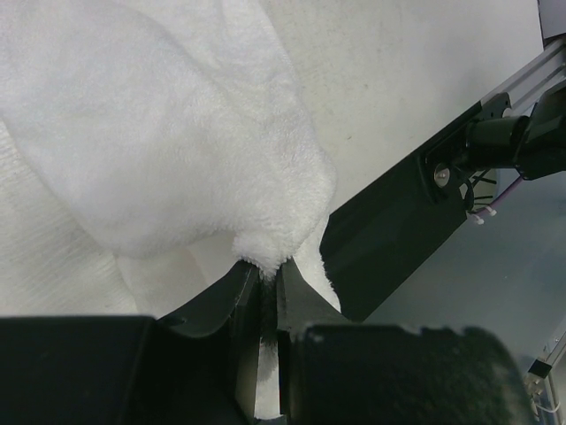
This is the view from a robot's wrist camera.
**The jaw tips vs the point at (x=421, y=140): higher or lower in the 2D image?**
In the 2D image, the jaw tips appear lower than the point at (x=421, y=140).

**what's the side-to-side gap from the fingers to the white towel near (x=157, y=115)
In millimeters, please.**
That's 71 millimeters to the left.

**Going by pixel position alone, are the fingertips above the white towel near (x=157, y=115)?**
No.

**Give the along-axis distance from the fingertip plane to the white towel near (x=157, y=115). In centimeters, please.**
About 9.6 centimeters, forward only.

